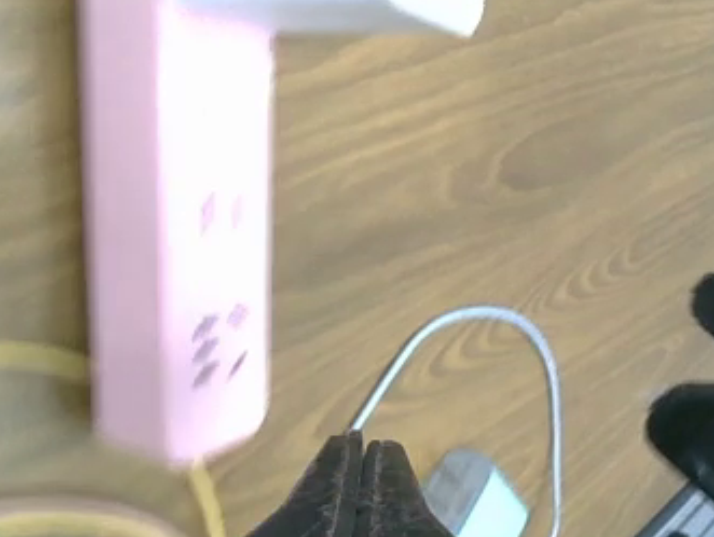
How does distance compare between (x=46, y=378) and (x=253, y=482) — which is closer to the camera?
(x=46, y=378)

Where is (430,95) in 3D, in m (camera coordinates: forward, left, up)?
(0.322, -0.028, 0.064)

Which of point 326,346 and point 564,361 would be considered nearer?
point 326,346

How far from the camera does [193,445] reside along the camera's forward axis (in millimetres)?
218

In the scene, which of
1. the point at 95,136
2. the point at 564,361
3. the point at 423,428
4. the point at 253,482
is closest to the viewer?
the point at 95,136

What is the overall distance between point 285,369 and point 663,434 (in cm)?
16.2

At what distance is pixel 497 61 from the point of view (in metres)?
0.350

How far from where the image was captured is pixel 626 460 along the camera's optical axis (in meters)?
0.493

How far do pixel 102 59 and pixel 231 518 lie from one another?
14.9cm

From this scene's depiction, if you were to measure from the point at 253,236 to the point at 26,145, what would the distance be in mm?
60

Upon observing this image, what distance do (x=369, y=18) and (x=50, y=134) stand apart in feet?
0.283

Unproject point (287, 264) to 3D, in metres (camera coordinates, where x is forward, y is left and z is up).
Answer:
(0.280, 0.022, 0.001)

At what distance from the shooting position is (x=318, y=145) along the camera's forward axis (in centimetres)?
28.4

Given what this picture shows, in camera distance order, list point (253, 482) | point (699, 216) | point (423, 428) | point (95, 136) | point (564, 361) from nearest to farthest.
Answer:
point (95, 136) < point (253, 482) < point (423, 428) < point (564, 361) < point (699, 216)

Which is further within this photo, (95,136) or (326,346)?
(326,346)

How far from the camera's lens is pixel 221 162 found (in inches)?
8.64

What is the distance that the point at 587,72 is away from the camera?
0.402 m

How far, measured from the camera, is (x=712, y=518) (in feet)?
2.021

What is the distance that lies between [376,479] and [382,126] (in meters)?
0.204

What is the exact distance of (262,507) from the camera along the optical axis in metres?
0.284

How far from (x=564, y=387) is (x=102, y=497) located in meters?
0.258

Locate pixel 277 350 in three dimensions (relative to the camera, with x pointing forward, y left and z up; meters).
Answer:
(0.281, 0.026, -0.028)

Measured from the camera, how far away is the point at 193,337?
0.710 ft
